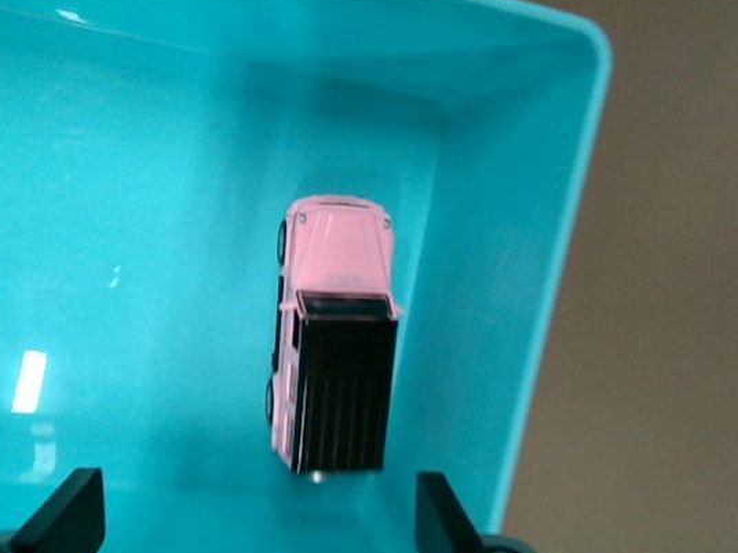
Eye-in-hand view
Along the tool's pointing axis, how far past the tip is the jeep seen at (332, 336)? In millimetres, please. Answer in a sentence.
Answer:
Only counting the approach direction, the jeep seen at (332, 336) is forward of the fingertip plane by 75 millimeters.
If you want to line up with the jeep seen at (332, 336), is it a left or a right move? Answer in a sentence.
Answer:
For alignment with the jeep seen at (332, 336), the direction of travel is right.
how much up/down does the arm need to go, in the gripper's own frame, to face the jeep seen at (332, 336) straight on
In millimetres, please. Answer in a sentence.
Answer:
The vertical component of the jeep seen at (332, 336)'s offset from the gripper axis, in the wrist image, is 31 millimeters up.
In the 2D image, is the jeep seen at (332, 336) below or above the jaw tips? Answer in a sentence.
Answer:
In the 2D image, the jeep seen at (332, 336) is above the jaw tips.
